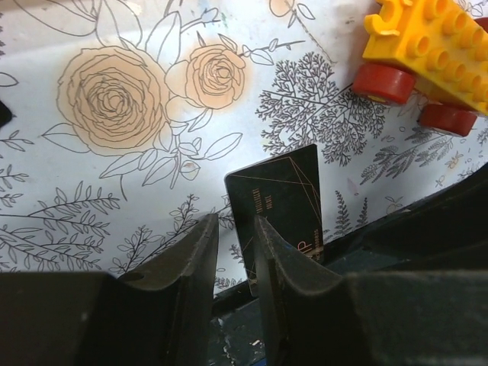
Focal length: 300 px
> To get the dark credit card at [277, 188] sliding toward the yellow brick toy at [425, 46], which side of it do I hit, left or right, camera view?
Left.
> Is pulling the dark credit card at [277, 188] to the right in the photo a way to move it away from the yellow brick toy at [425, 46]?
No.
